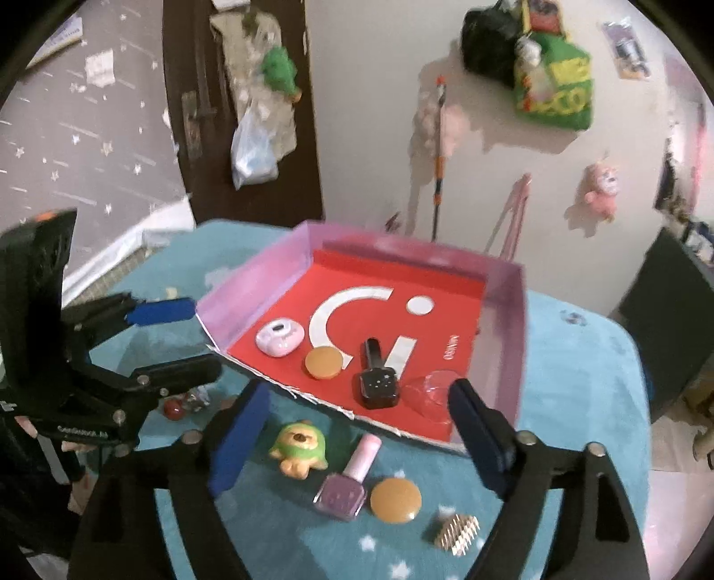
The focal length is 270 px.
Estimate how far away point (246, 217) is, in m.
1.064
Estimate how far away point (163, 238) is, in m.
0.671
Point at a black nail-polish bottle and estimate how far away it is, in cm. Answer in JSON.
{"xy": [378, 382], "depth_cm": 24.1}
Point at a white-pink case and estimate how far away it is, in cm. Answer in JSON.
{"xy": [280, 338], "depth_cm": 27.7}
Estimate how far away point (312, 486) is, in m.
0.189
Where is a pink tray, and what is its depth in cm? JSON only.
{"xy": [518, 339], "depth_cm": 22.6}
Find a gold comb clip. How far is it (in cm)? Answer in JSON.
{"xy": [458, 531], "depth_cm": 13.4}
